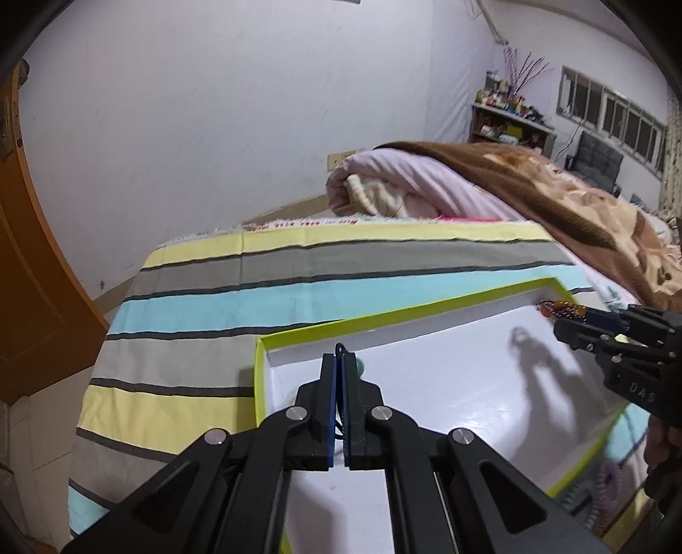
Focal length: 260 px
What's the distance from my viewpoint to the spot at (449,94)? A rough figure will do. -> 54 in.
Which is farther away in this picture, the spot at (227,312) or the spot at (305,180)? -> The spot at (305,180).
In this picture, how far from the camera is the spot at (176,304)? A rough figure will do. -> 8 in.
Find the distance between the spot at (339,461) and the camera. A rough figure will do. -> 5 in.
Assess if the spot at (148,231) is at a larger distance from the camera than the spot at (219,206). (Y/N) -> N.
